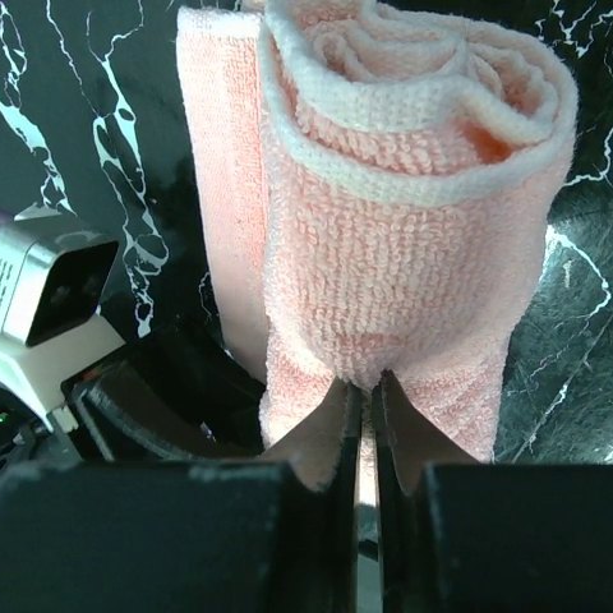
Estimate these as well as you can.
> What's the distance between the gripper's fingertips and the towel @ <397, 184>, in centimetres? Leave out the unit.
6.7
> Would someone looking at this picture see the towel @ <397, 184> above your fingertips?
yes
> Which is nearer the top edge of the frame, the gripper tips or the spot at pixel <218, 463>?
the gripper tips
